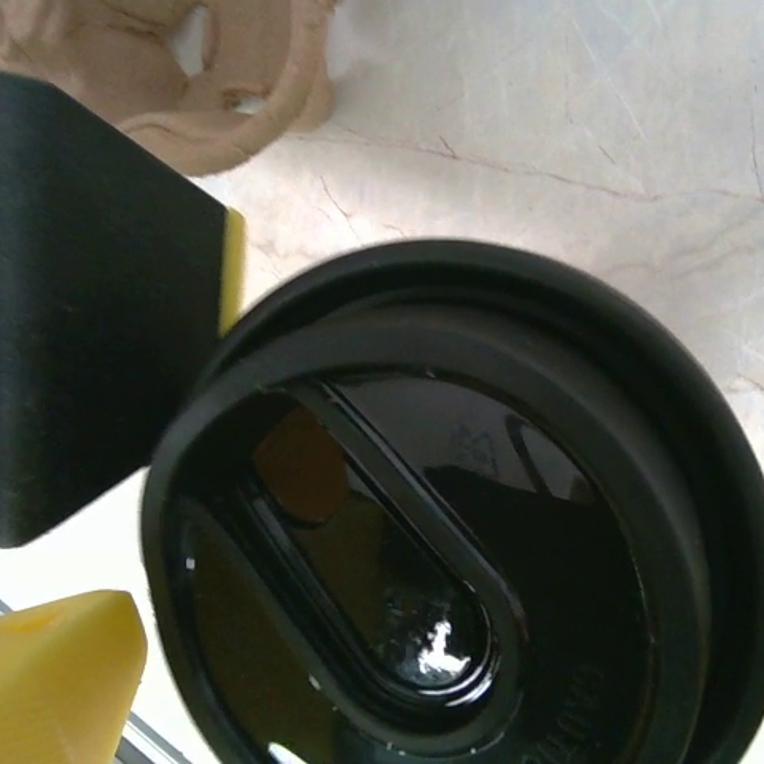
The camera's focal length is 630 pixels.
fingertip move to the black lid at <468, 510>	right 0.1 inches, then up 1.1 inches, then back 0.4 inches
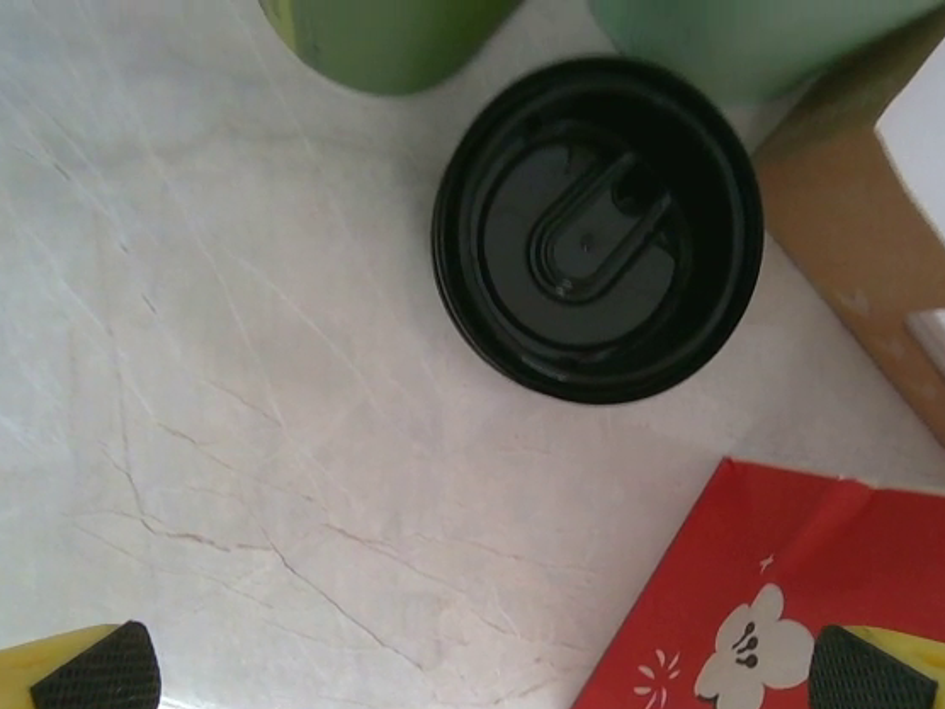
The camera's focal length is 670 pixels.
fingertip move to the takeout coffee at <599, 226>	right 1.3 inches, then up 1.4 inches, then forward 5.0 inches
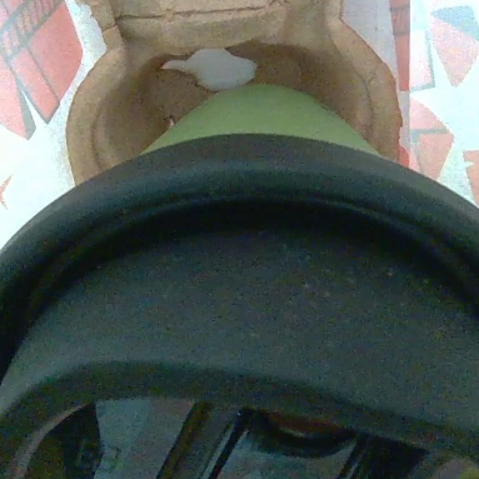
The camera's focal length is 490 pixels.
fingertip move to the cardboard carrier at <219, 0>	left 0.4 inches, then up 2.4 inches, then forward 3.5 inches
